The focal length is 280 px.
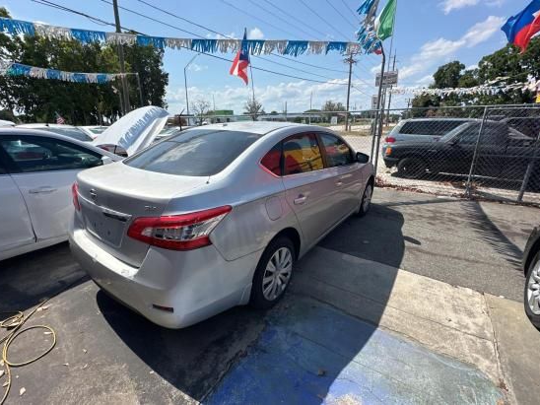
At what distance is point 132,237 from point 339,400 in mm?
1668

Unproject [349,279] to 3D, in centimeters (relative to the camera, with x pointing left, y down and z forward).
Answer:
(-86, 84, 307)

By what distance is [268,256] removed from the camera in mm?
2321

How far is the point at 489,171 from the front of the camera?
23.3 ft

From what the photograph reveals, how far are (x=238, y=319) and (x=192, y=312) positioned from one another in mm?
711

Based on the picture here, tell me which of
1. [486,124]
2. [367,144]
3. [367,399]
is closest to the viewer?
[367,399]

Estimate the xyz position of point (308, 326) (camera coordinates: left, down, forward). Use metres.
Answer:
(-0.32, 1.05, 2.36)

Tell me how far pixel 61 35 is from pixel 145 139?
2.73 metres

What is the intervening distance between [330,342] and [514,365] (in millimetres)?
1288

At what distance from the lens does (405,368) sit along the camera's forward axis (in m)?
2.01

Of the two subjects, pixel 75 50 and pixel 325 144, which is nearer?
pixel 325 144

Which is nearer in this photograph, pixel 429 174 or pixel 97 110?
pixel 429 174

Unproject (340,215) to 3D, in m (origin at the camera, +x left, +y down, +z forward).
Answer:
(-0.94, 0.17, 3.81)

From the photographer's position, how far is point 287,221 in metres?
2.48

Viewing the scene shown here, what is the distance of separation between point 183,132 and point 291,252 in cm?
180

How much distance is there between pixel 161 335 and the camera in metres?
2.18

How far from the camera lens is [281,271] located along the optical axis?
258cm

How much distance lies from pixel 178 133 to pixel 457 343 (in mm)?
3252

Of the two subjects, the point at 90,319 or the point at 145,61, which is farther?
the point at 145,61

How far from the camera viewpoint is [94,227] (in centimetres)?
212

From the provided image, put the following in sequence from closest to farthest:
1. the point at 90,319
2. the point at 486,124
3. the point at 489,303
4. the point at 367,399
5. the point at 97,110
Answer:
the point at 367,399 < the point at 90,319 < the point at 489,303 < the point at 486,124 < the point at 97,110

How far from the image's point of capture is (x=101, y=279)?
6.69 ft

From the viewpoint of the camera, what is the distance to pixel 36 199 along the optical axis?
2931 mm
